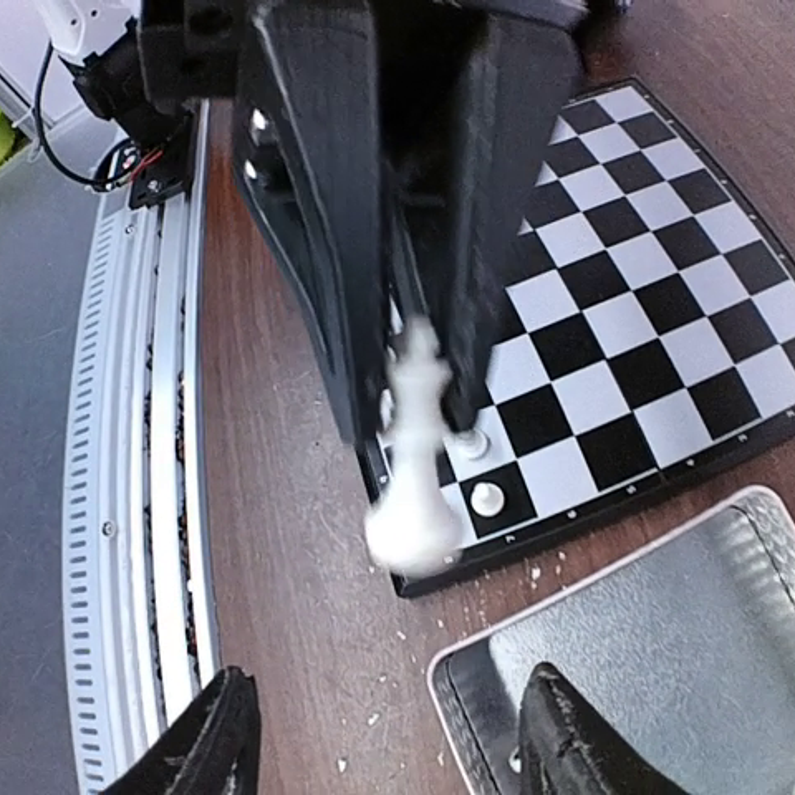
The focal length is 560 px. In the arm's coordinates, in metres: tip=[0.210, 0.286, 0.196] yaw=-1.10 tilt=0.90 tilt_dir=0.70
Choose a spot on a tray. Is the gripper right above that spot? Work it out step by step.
Tray: at (709, 645)
Spot straight below the gripper: (488, 661)
Error right in the image: about 0.110 m
Error up in the image: about -0.005 m (measured parallel to the ground, though from here the point appears above the landing spot)
Image right, in the arm's axes = (cos(yaw), sin(yaw)) = (cos(-1.10), sin(-1.10)) = (0.454, -0.891)
Image up, in the arm's axes = (-sin(yaw), cos(yaw)) = (0.891, 0.454)
Move = error right * image right + error up * image up = 0.110 * (0.454, -0.891) + (-0.005) * (0.891, 0.454) = (0.045, -0.100) m
Goal = tip + move = (0.210, 0.286) + (0.045, -0.100) = (0.255, 0.186) m
Distance to move = sqrt(0.045^2 + (-0.100)^2) = 0.110 m
Lined up (within 0.02 m)? 0.110 >= 0.02, so no
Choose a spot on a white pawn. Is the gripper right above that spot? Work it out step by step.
White pawn: at (411, 525)
Spot straight below the gripper: (488, 661)
Error right in the image: about 0.006 m (measured parallel to the ground, though from here the point appears left of the landing spot)
Error up in the image: about 0.032 m
Image right, in the arm's axes = (cos(yaw), sin(yaw)) = (cos(-1.10), sin(-1.10)) = (0.454, -0.891)
Image up, in the arm's axes = (-sin(yaw), cos(yaw)) = (0.891, 0.454)
Move = error right * image right + error up * image up = 0.006 * (0.454, -0.891) + 0.032 * (0.891, 0.454) = (0.031, 0.009) m
Goal = tip + move = (0.210, 0.286) + (0.031, 0.009) = (0.241, 0.295) m
Distance to move = sqrt(0.031^2 + 0.009^2) = 0.032 m
Lined up (within 0.02 m)? 0.032 >= 0.02, so no
